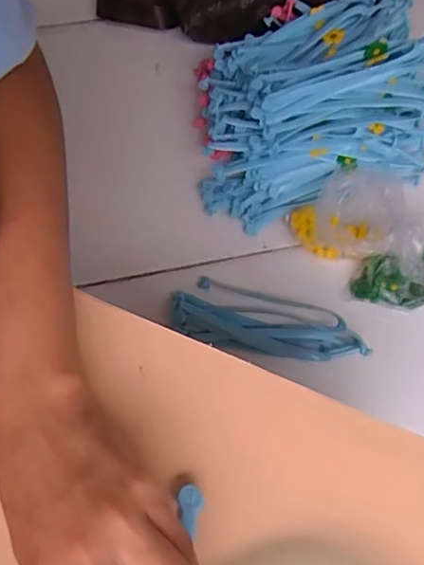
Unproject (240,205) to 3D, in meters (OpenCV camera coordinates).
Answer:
(0.032, -0.087, 0.628)

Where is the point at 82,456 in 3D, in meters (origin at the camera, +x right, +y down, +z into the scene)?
(-0.060, 0.080, 0.256)

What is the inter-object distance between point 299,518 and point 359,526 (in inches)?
1.21

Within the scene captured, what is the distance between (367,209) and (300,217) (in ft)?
0.250

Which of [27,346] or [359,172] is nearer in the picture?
[27,346]

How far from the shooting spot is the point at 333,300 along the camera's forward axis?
617 mm

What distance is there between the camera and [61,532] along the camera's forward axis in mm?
237

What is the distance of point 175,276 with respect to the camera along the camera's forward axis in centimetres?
61.8

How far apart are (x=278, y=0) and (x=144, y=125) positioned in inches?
8.99

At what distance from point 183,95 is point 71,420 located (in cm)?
56.0

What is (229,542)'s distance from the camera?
287 mm

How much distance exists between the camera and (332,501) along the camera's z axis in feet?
0.977

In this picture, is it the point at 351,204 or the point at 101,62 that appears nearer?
the point at 351,204

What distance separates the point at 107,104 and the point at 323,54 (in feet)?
1.035

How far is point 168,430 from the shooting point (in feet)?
1.018

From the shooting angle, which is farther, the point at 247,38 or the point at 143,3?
the point at 143,3

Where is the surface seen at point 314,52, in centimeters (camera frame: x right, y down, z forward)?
(11.1, -24.9, 60.9)

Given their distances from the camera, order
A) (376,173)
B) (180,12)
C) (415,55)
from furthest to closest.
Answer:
(180,12), (376,173), (415,55)

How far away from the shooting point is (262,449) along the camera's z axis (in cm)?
31.0

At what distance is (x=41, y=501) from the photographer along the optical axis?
24.6 cm

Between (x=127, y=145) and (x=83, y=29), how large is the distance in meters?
0.169

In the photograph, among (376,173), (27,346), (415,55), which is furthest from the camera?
(376,173)

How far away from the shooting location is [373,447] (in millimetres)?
308
